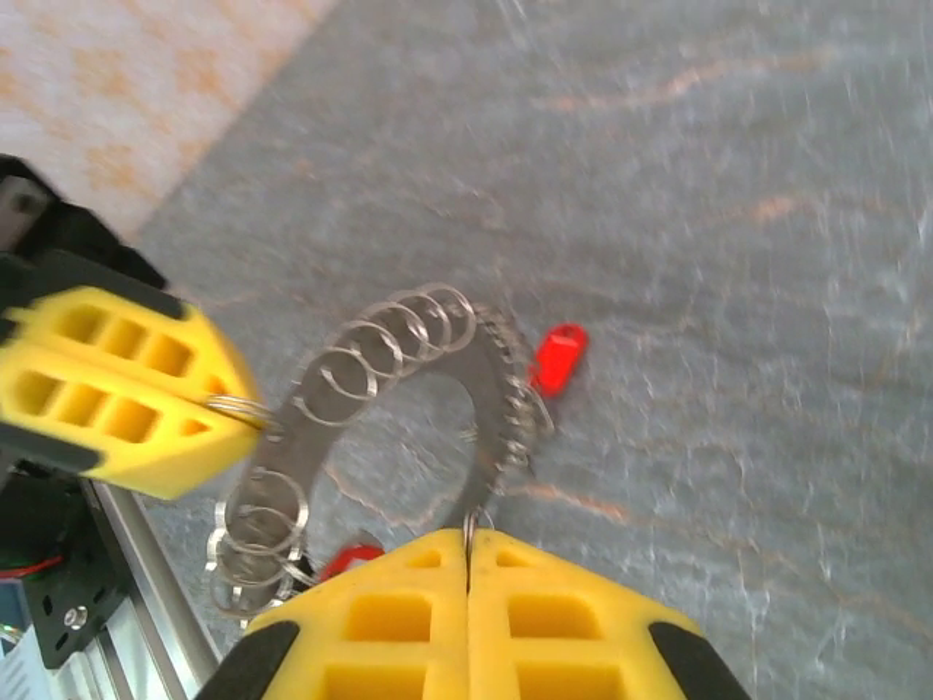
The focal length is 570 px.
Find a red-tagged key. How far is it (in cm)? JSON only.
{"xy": [564, 343], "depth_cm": 28.5}
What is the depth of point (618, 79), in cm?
37.0
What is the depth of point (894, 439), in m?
0.21
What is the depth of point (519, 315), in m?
0.32
